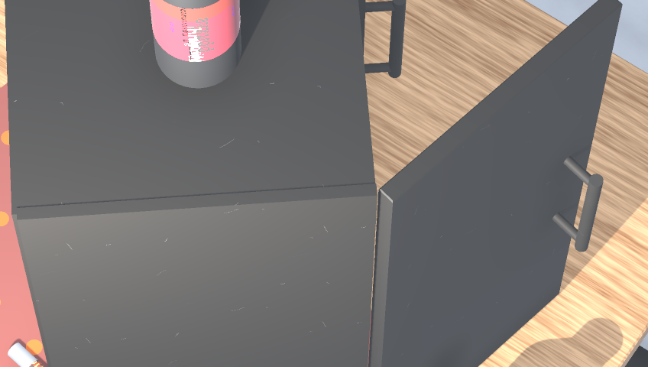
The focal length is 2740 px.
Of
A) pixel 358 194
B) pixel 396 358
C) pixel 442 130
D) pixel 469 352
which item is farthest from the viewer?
pixel 442 130

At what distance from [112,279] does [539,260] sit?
456 mm

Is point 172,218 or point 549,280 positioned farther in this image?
point 549,280

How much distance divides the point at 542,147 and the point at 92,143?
0.358m

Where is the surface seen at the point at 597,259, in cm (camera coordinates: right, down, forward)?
(24.2, 6.7, 242.3)

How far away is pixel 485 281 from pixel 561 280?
0.662ft

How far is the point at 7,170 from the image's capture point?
2.455m

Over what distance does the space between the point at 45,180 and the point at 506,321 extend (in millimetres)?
597

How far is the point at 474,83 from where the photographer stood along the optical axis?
2495 millimetres

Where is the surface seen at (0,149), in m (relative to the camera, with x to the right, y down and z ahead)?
(-0.291, -0.031, 2.464)

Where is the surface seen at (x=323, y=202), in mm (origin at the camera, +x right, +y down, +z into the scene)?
(0, 13, 1862)

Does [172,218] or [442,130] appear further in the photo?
[442,130]

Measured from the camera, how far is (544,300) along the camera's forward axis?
2.384 meters

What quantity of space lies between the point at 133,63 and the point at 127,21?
0.033 m

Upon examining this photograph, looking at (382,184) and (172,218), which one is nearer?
(172,218)

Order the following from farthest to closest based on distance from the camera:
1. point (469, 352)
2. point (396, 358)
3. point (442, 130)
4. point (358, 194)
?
point (442, 130) → point (469, 352) → point (396, 358) → point (358, 194)

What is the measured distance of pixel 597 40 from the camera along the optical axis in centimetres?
194.1

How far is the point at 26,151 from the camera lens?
6.137 feet

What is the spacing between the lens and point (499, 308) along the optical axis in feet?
7.495

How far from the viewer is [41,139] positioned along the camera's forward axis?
73.79 inches

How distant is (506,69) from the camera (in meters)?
2.502

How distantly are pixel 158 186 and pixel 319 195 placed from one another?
109mm

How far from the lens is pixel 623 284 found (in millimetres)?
2414
